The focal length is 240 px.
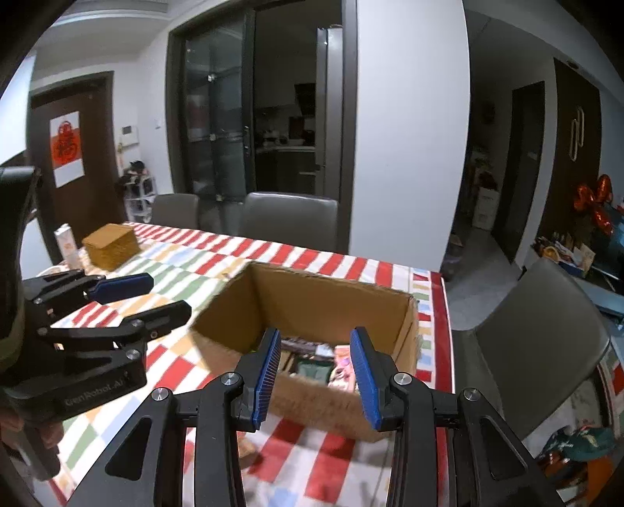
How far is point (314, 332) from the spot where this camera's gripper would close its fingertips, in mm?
251

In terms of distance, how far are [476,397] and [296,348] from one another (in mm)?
326

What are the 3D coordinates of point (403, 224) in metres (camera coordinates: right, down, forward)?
(0.501, -0.255, 1.302)

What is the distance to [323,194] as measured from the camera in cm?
164.0

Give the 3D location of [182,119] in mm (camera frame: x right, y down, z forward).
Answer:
(-1115, -1248, 1507)

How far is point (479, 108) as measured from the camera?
97.60 inches

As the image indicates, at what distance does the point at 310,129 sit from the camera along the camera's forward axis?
3203 millimetres

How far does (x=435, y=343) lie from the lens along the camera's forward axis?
389 mm

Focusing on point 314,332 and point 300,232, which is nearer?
point 314,332

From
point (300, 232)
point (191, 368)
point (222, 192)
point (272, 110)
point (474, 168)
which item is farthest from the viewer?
point (272, 110)

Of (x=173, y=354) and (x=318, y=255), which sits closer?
(x=173, y=354)

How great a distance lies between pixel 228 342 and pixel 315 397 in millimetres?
163

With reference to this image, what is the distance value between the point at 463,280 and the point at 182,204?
6.854ft

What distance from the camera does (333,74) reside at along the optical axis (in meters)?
1.099

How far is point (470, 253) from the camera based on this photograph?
86.86 inches

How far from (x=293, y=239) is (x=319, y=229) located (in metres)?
0.094

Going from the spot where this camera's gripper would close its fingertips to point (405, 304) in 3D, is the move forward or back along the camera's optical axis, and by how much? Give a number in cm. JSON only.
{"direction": "forward", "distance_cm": 15.3}

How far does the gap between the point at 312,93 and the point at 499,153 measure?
110.20 inches

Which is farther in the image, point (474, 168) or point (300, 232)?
point (474, 168)

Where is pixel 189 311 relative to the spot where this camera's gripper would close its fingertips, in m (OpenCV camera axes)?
(-0.088, -0.007, 0.019)

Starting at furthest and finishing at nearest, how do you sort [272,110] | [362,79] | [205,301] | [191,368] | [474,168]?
[272,110] → [474,168] → [362,79] → [205,301] → [191,368]

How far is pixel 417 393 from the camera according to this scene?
2.69 inches

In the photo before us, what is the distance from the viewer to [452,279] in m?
1.818

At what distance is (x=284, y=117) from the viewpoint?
3.216 m

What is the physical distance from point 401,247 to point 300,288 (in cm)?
119.3

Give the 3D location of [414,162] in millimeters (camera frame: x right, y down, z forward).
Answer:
(518, -555, 1096)

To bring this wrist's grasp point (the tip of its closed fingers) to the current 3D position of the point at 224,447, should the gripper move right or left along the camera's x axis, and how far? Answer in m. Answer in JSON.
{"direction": "left", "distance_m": 0.024}
